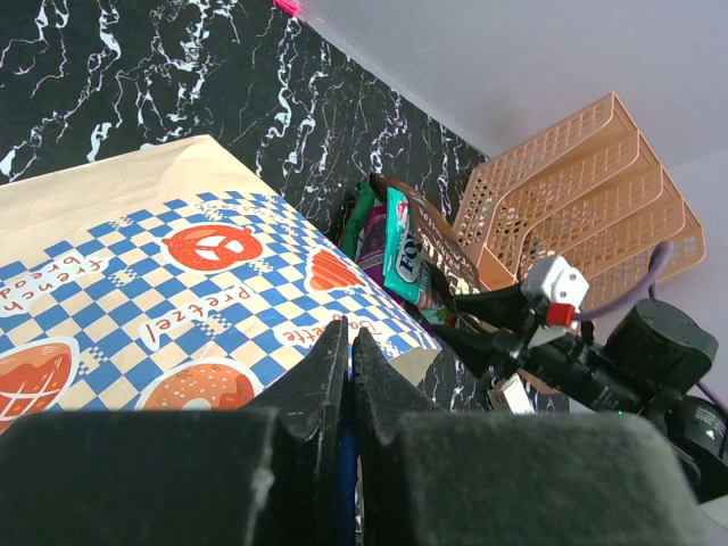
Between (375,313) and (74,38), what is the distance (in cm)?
46.8

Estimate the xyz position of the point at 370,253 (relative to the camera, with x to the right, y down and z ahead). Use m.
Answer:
(0.017, -0.027, 0.528)

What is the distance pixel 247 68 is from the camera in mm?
605

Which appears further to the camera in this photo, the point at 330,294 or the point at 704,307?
the point at 704,307

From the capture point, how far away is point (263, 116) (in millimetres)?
601

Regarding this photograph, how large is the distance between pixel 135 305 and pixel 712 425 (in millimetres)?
457

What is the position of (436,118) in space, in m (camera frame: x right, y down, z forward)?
(0.159, -0.311, 0.878)

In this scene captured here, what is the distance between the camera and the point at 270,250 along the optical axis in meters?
0.264

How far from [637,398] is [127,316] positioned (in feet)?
1.340

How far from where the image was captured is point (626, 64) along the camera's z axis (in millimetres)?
748

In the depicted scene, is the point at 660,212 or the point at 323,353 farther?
the point at 660,212

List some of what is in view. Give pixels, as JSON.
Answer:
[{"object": "checked cream paper bag", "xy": [137, 228]}]

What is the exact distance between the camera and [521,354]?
1.325 feet

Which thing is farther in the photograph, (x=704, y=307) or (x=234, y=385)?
(x=704, y=307)

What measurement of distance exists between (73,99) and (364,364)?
49.9cm

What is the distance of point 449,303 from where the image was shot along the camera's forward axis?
0.528 metres

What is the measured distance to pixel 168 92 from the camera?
52.2 cm

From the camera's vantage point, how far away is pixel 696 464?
1.179 ft
